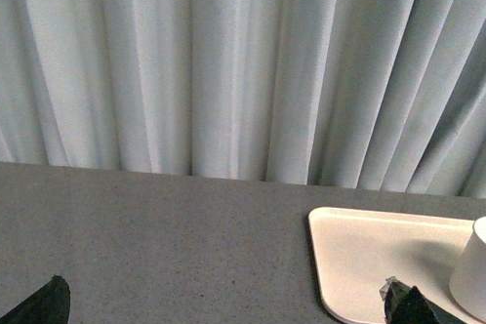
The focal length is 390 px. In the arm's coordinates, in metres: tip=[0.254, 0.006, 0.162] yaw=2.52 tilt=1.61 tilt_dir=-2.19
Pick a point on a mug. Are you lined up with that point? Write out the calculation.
Mug: pixel (476, 276)
Where the gripper would land if it went straight down: below the picture
Gap right in the picture ~ 0.278 m
Gap up in the picture ~ 0.223 m
Picture right, in the arm's axes = (cos(yaw), sin(yaw)) = (cos(2.52), sin(2.52)) = (-0.813, 0.582)
Picture up, in the arm's axes = (-sin(yaw), cos(yaw)) = (-0.582, -0.813)
Move = gap right * picture right + gap up * picture up = 0.278 * (-0.813, 0.582) + 0.223 * (-0.582, -0.813) = (-0.356, -0.020) m
Target = tip + move = (0.254, 0.006) + (-0.356, -0.020) = (-0.102, -0.014) m
Distance to move = sqrt((-0.356)**2 + (-0.020)**2) = 0.357 m
Lined up (within 0.02 m)? 0.357 >= 0.02, so no
